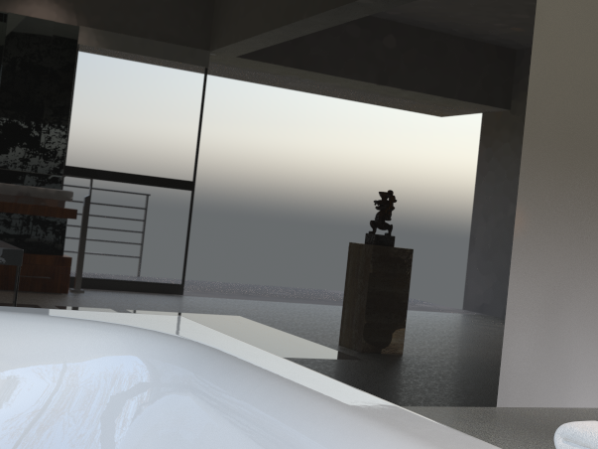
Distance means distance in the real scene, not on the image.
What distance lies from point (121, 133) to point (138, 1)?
0.52 metres

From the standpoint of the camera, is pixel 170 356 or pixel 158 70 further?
pixel 158 70

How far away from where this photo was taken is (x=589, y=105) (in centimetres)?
452

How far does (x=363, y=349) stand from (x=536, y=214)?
115cm

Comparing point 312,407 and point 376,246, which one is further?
point 376,246

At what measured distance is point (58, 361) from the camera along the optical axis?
6.28 feet

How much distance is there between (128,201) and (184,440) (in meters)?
1.93

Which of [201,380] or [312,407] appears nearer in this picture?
[312,407]

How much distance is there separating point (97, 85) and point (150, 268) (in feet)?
2.44

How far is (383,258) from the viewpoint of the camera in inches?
157

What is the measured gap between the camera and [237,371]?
1623 mm

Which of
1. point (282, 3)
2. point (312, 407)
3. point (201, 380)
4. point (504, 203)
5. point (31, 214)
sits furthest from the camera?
point (504, 203)

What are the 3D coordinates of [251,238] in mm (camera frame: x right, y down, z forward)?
(-200, 60, 3680)

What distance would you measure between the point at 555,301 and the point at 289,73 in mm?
1839

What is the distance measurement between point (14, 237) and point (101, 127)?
1.74ft

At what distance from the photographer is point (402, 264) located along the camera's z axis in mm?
4035

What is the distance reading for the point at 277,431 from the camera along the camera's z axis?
1.37 meters

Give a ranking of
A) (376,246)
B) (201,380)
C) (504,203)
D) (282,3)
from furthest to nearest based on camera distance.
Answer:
(504,203)
(376,246)
(282,3)
(201,380)

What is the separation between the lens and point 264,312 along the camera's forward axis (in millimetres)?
3723

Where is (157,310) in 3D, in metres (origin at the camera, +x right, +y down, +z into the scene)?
(-0.57, 0.34, 3.50)

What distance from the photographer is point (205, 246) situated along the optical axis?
11.8 ft

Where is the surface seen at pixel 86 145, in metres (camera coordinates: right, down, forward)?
(-0.81, -0.30, 3.34)

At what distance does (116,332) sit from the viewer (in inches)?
77.2
